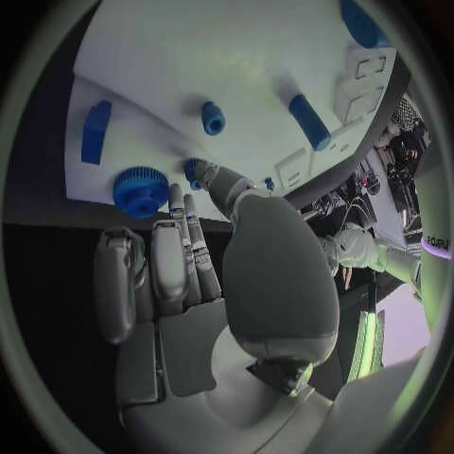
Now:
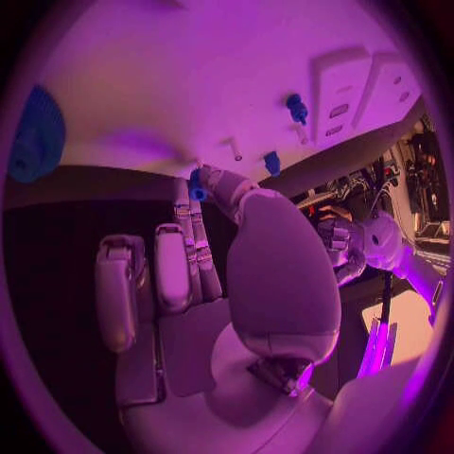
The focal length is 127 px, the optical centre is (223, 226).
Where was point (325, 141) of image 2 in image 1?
[292, 187]
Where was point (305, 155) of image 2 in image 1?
[281, 196]
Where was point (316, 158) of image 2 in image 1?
[289, 195]
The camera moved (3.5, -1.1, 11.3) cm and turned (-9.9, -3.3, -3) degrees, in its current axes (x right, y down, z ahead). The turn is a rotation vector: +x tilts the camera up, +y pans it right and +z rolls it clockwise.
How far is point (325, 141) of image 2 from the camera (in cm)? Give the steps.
Same point in image 1: (292, 187)
Lens distortion: too large to triangulate
Estimated depth ≈ 13.3 cm
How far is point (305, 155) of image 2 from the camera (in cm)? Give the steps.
Same point in image 1: (281, 196)
Lens distortion: too large to triangulate
Estimated depth ≈ 17.9 cm
